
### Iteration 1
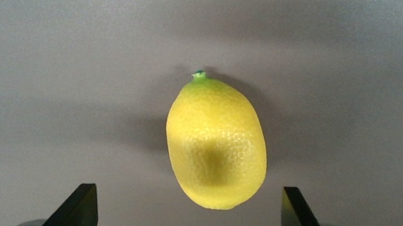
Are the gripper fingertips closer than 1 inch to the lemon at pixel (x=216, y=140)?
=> No.

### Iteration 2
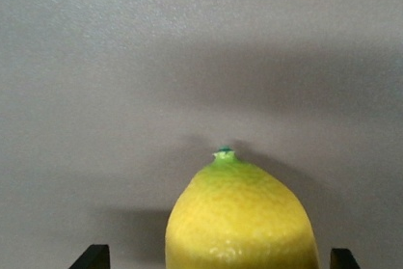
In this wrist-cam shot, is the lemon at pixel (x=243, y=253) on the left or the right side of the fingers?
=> Right for the lemon at pixel (x=243, y=253).

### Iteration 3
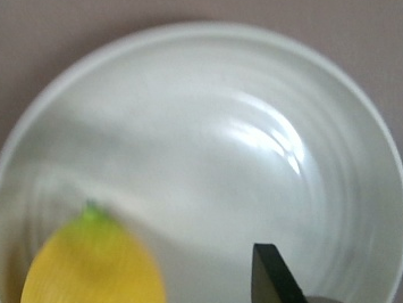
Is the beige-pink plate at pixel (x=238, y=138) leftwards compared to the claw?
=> No.

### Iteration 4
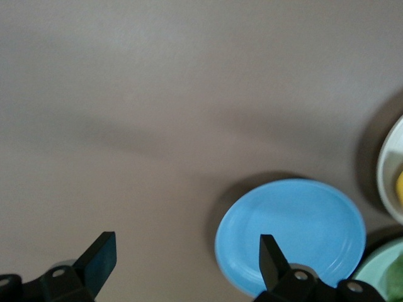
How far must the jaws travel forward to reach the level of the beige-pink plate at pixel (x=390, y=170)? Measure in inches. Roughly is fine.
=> Estimated 6 inches.
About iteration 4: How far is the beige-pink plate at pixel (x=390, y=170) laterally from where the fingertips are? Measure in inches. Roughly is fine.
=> My estimate is 10 inches to the right.
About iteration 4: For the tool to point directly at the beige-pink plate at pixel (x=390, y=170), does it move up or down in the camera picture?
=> The gripper should go up.
